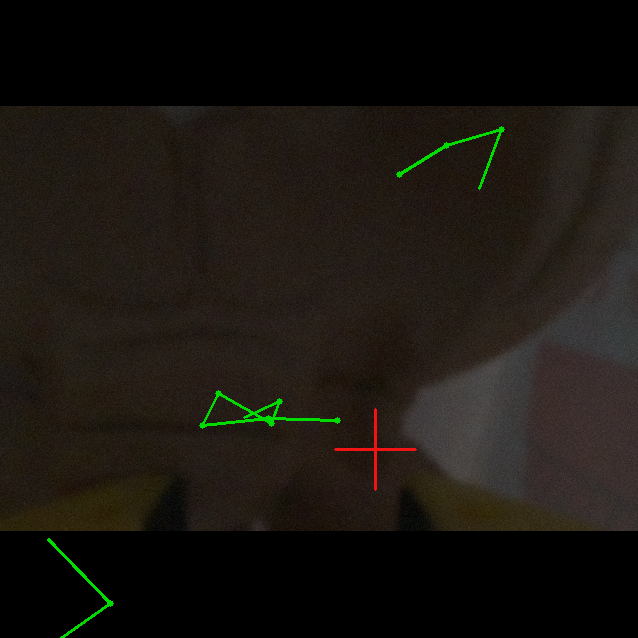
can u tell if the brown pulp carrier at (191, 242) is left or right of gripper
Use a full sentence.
In this image, the brown pulp carrier at (191, 242) sits on the gripper's left.
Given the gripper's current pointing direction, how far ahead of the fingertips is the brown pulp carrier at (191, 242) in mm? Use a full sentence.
The gripper's remaining advance to be level with the brown pulp carrier at (191, 242) is 21 millimetres.
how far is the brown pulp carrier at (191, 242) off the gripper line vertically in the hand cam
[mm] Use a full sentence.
From the hand camera's perspective, the brown pulp carrier at (191, 242) is offset from the gripper centerline by 30 millimetres up.
